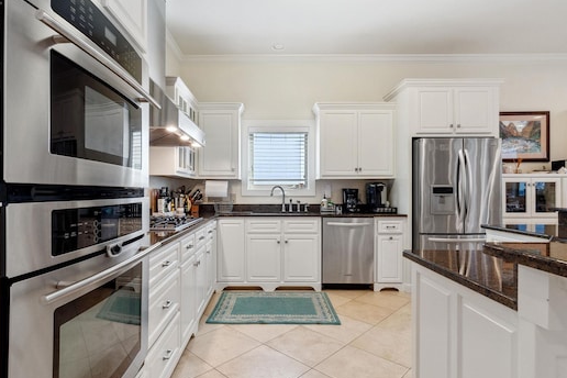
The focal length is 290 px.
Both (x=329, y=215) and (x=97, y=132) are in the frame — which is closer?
(x=97, y=132)

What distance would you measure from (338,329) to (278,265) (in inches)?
45.1

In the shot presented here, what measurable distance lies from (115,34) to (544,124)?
17.4 ft

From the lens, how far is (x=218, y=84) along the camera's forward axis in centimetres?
407

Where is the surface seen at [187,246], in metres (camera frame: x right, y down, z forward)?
(-0.70, 0.42, 2.07)

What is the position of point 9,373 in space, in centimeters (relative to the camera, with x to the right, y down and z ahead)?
(-57, 38, 56)

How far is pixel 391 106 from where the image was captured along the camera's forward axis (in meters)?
3.80

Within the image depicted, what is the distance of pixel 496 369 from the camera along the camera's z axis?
2.73ft

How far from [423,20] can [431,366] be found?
3.45m

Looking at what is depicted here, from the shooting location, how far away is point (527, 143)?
13.9ft

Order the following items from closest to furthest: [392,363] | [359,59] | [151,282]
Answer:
[151,282] < [392,363] < [359,59]

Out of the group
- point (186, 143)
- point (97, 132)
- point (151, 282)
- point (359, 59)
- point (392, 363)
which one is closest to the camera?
point (97, 132)

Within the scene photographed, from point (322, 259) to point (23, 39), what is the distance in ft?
10.9

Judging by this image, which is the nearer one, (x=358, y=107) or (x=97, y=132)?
(x=97, y=132)

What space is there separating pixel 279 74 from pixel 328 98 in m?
0.75

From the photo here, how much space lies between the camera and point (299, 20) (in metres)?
3.22

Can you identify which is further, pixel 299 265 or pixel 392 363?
pixel 299 265

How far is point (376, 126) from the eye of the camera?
3.80 meters

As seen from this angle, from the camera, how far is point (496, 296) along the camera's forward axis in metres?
0.83

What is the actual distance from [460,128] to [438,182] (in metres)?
0.73

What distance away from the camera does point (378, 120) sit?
380cm

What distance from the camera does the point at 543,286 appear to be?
69 cm

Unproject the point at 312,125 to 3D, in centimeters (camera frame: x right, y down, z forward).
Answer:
(40, -88, 417)
